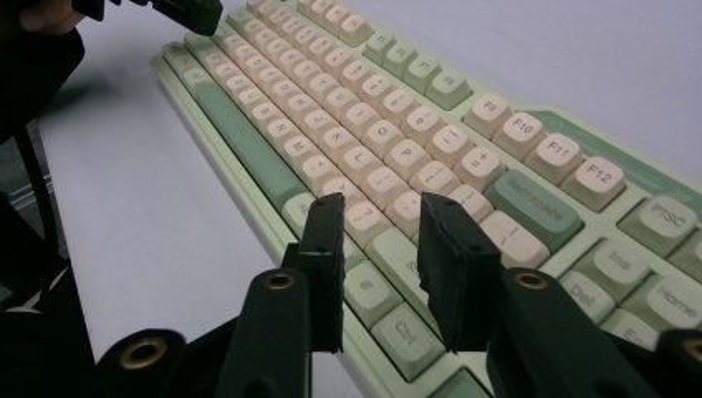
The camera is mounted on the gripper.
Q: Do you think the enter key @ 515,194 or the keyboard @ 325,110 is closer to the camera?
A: enter key
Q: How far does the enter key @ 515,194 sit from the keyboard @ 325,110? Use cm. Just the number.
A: 11.4
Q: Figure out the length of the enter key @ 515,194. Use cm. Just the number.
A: 3.5
